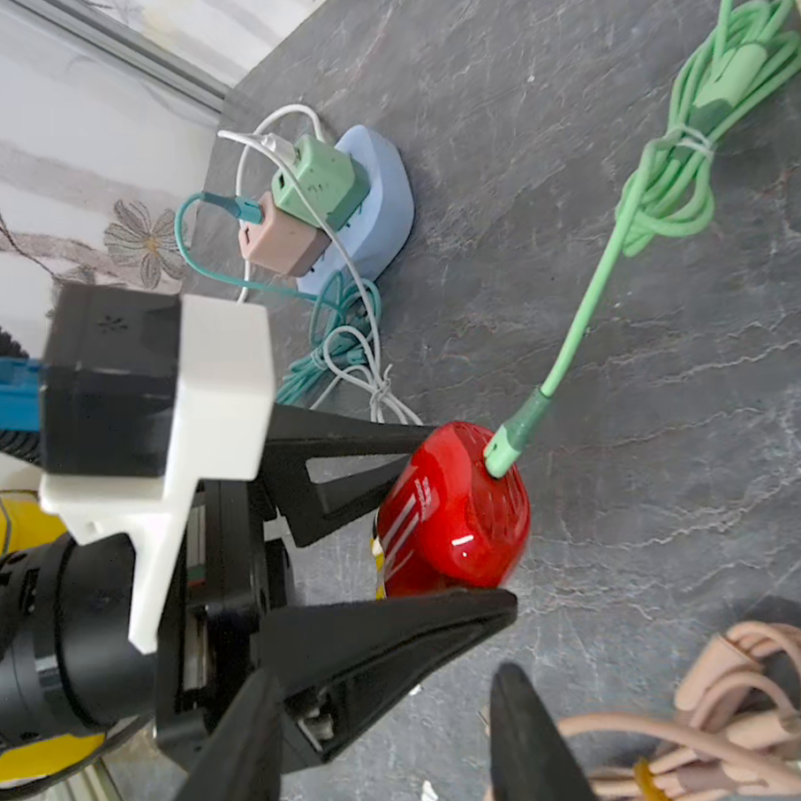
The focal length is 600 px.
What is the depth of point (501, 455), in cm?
17.5
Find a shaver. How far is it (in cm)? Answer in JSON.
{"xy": [449, 524], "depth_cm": 17.0}
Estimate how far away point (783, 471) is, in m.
0.188
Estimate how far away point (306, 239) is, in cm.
37.9
